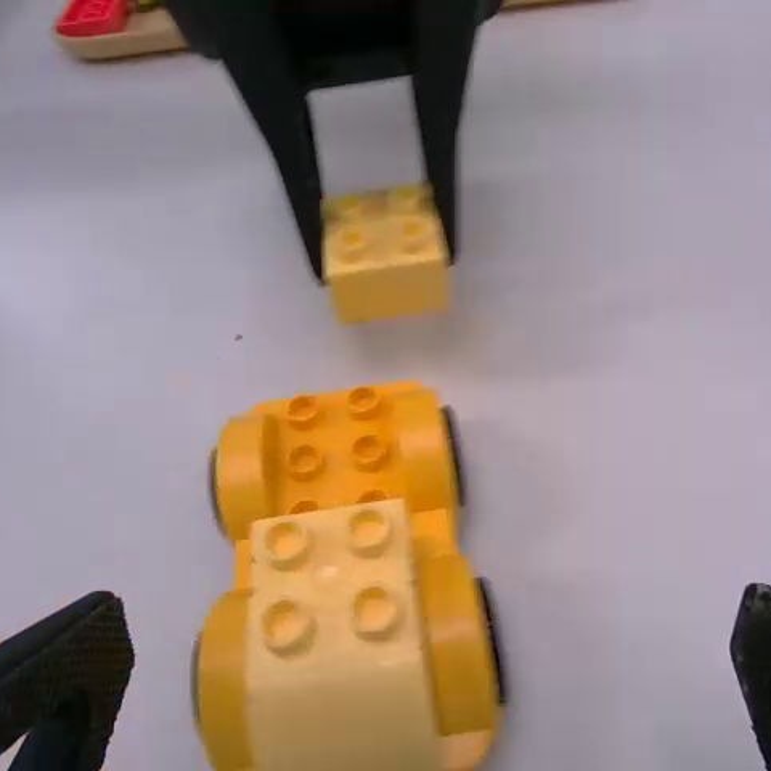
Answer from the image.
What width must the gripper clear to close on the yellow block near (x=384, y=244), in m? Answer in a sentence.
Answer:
The width of the yellow block near (x=384, y=244) is 0.033 meters.
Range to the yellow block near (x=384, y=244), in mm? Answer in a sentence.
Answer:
The yellow block near (x=384, y=244) lies at roughly 174 millimeters from the camera.
